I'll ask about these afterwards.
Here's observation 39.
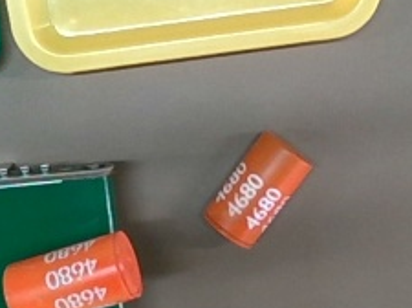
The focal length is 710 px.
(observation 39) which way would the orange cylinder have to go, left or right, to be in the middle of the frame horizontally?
left
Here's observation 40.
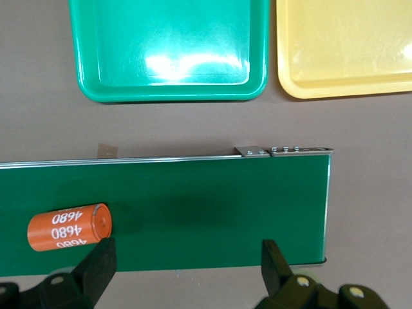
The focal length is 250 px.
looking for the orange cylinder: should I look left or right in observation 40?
left
